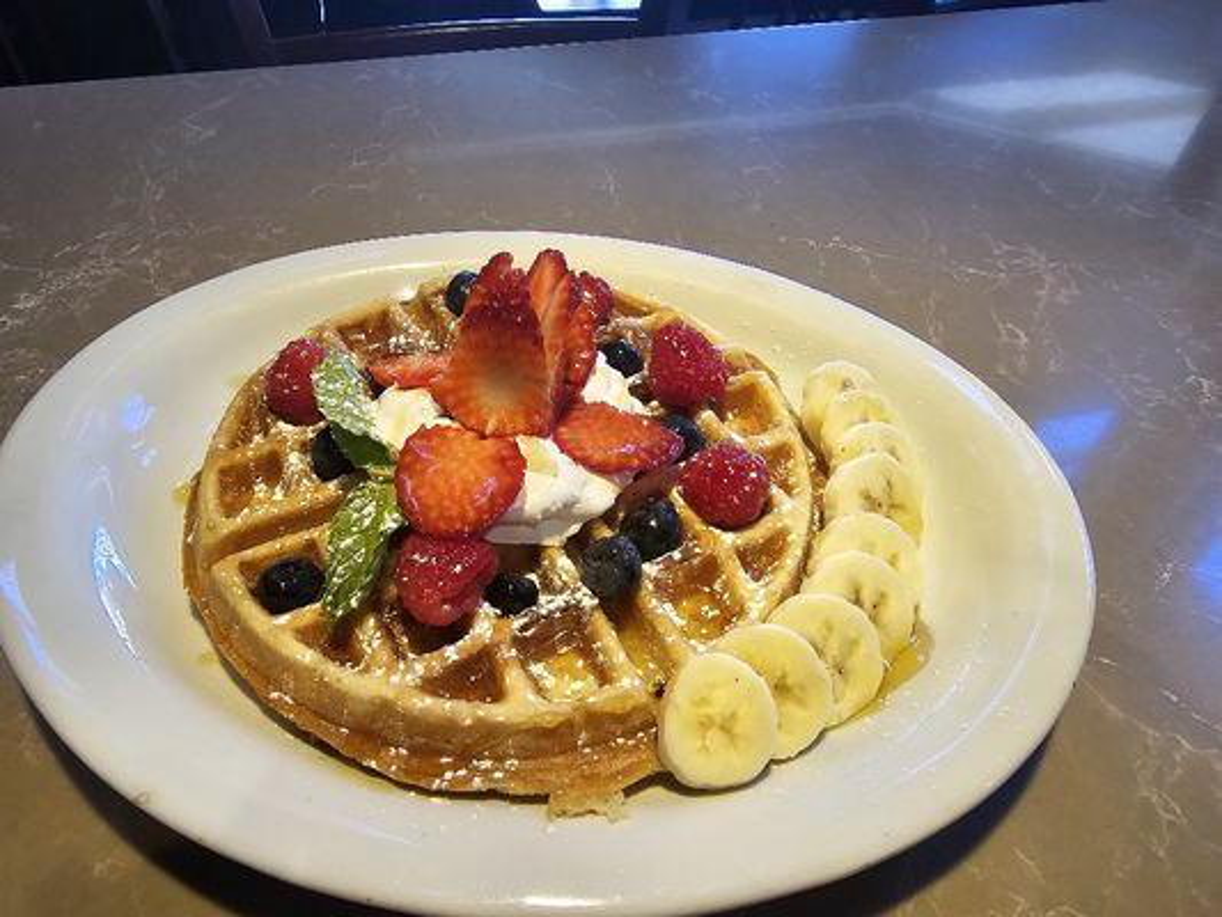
Estimate the halved strawberry near (x=498, y=367)'s real width, not how big it looks in the image. Report lengths in m. Use a full sentence. Side to side, the width of the halved strawberry near (x=498, y=367) is about 0.028 m.
What's the round belgian waffle near (x=487, y=663)'s width? Report lengths in m. Use a full sentence. Measured across, the round belgian waffle near (x=487, y=663) comes to 0.156 m.
How long is the strawberry near (x=567, y=322) at its longest point? Report lengths in m. Use a full sentence. Tip to tip, the strawberry near (x=567, y=322) measures about 0.042 m.
The banana slice near (x=787, y=682) — how long is it? Report lengths in m. Use a full sentence. At its longest, the banana slice near (x=787, y=682) measures roughly 0.032 m.
